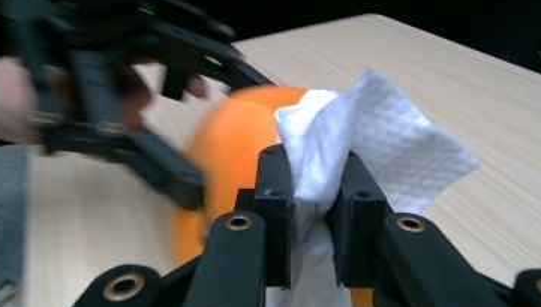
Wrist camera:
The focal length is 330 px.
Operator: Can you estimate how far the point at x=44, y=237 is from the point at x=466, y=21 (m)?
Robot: 1.672m
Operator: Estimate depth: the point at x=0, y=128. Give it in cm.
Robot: 20.2cm
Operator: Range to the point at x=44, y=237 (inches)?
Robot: 9.6in
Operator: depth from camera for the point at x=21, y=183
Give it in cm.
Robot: 123.4cm
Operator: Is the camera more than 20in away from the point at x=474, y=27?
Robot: Yes
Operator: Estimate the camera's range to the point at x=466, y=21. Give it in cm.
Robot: 139.7cm
